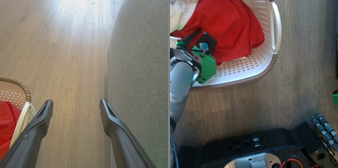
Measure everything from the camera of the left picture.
From the viewpoint of this photo, pixel (132, 56) is 18.6 centimeters away.
Between pixel (40, 60) and the basket at (24, 116), the object deeper in the scene is pixel (40, 60).
Pixel (165, 134) and the basket at (24, 116) sit about 21.3 centimeters from each other.
Pixel (165, 134) sits 10.0 centimeters from the camera.
